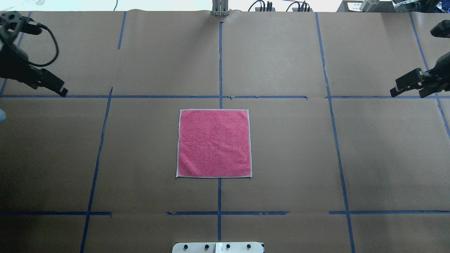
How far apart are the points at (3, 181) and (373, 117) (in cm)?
125.3
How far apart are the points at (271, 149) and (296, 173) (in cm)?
11.2
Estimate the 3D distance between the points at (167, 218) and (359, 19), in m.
1.074
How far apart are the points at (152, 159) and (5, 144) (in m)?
0.497
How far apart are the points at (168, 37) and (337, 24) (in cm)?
69.9
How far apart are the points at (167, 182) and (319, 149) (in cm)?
51.3
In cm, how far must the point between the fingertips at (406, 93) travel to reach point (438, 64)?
12.6
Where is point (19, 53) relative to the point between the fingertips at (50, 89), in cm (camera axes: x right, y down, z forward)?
2.5, -5.7, -12.8
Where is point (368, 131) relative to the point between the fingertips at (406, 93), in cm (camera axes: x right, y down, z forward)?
1.9, 10.5, 20.6
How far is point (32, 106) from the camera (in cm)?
88.0
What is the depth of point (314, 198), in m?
0.775
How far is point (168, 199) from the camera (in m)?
0.767
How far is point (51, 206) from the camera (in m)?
0.759
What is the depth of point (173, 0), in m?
1.202
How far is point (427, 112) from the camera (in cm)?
88.9
